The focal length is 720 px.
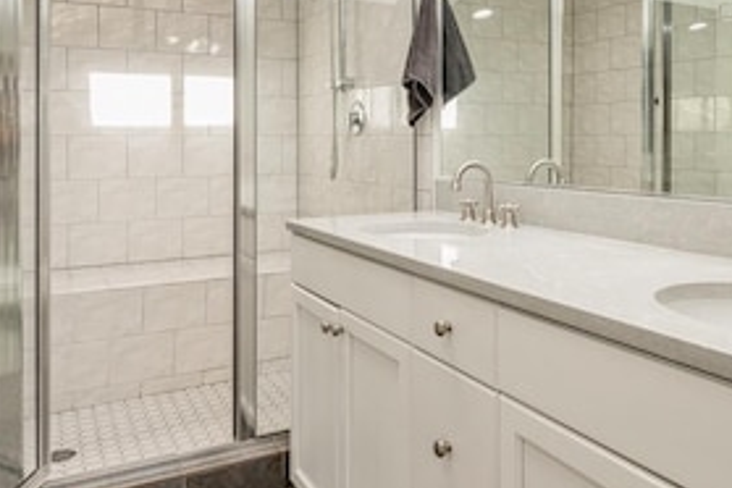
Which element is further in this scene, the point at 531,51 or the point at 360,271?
the point at 531,51

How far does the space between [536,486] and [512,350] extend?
0.21m

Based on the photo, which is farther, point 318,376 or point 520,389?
point 318,376

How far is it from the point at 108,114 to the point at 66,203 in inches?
17.5

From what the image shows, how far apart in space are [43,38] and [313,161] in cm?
106

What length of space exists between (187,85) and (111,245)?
83cm

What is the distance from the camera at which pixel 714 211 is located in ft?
5.04

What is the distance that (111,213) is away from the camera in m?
3.43

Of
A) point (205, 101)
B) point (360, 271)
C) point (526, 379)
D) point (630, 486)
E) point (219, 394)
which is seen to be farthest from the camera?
point (205, 101)

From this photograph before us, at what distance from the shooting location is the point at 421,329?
4.98 feet

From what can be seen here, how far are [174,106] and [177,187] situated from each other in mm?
395

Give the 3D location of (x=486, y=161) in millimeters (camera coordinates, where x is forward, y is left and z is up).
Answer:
(2297, -398, 278)

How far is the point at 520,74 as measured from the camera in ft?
7.09

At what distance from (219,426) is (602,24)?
74.1 inches

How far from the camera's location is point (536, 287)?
1.21 m

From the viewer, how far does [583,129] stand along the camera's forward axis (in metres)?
1.93

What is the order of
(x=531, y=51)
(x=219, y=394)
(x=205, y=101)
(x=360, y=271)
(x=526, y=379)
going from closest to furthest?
(x=526, y=379) < (x=360, y=271) < (x=531, y=51) < (x=219, y=394) < (x=205, y=101)

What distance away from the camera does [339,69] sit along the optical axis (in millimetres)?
2774

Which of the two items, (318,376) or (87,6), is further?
(87,6)

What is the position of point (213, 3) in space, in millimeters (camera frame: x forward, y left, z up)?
(3468, 742, 1196)

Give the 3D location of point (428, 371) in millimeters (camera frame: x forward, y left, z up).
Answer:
(1488, -132, -245)

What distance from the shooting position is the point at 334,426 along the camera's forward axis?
1938 millimetres

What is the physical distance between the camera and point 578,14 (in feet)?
6.28
